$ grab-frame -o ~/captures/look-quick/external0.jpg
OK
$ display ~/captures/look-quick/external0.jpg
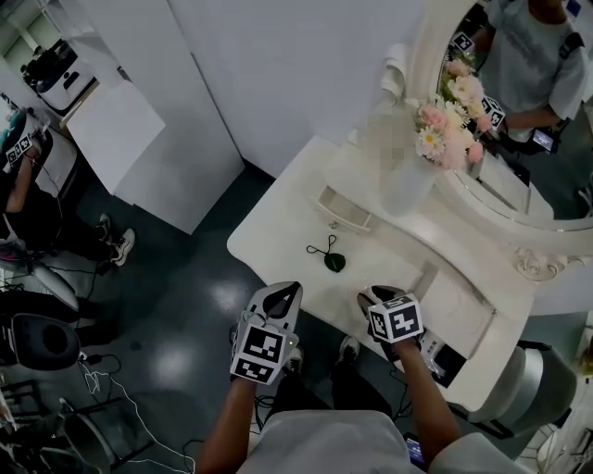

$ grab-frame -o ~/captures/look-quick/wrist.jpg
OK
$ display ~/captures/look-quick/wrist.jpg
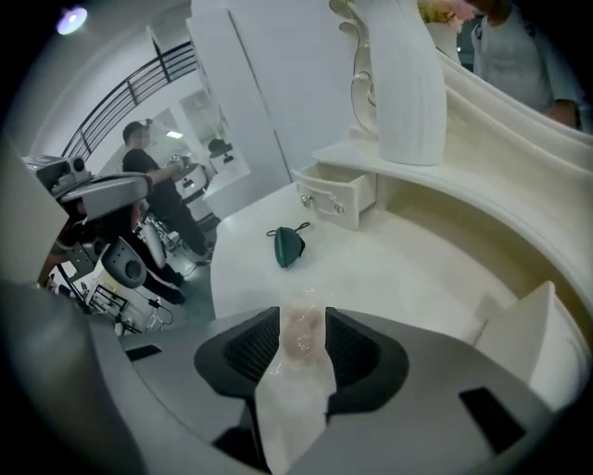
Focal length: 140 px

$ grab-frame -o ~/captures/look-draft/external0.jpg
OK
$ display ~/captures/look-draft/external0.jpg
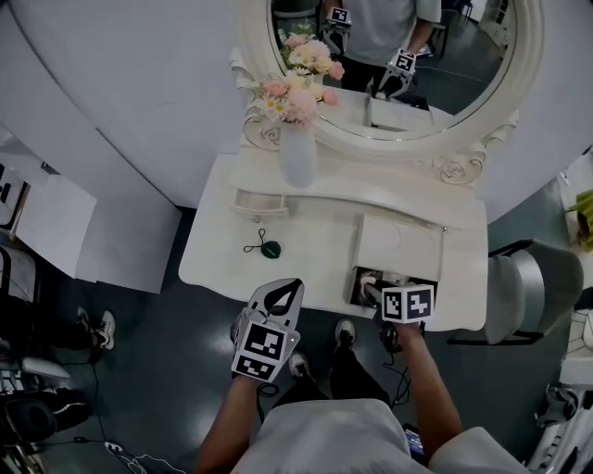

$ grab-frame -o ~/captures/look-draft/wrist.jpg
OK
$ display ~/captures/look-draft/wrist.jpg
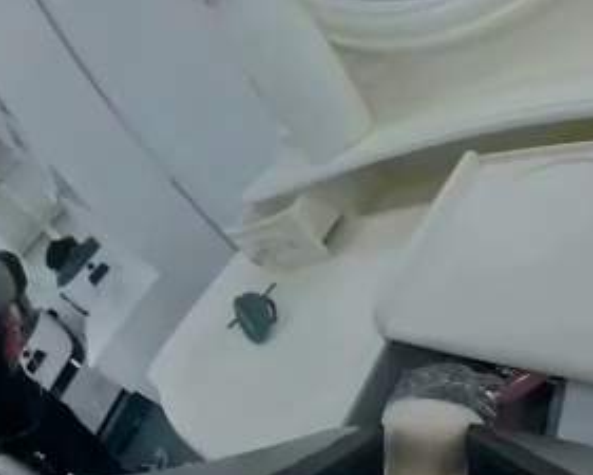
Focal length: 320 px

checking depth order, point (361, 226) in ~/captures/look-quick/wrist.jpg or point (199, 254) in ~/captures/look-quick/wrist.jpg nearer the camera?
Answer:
point (361, 226) in ~/captures/look-quick/wrist.jpg
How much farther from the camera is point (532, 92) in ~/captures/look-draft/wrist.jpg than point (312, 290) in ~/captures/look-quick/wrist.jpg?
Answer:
2.7 centimeters
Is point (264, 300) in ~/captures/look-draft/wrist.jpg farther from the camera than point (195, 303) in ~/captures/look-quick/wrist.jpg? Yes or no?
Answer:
no
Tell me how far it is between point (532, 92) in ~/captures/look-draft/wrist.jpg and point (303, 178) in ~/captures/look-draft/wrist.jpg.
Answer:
25.8 centimeters
